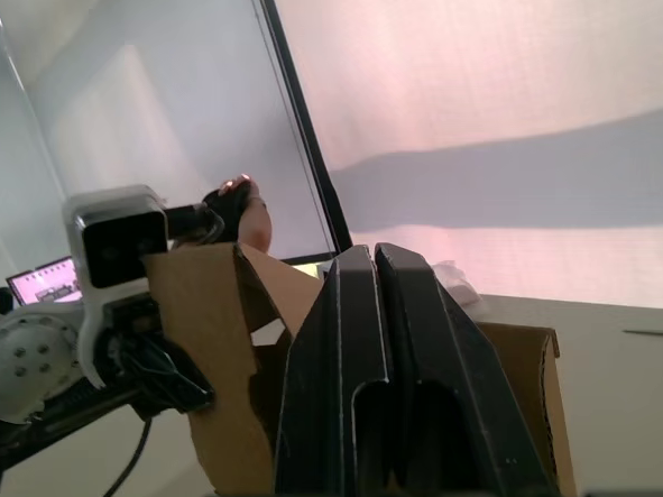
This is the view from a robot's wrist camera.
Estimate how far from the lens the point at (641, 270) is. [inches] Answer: ~26 inches
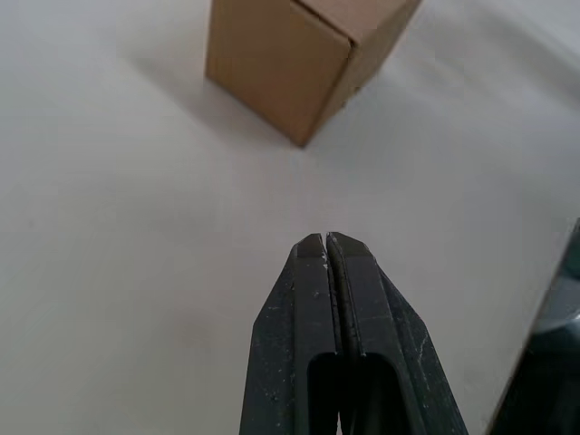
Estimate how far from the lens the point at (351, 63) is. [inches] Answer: ~6 inches
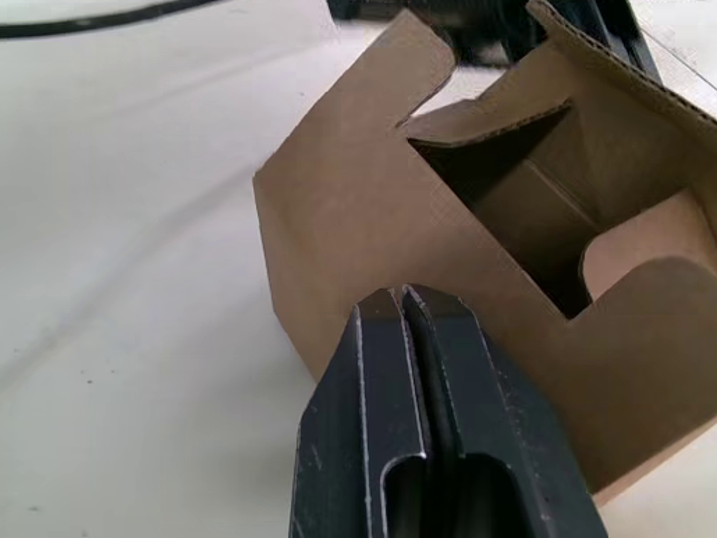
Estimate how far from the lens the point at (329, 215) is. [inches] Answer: ~4 inches
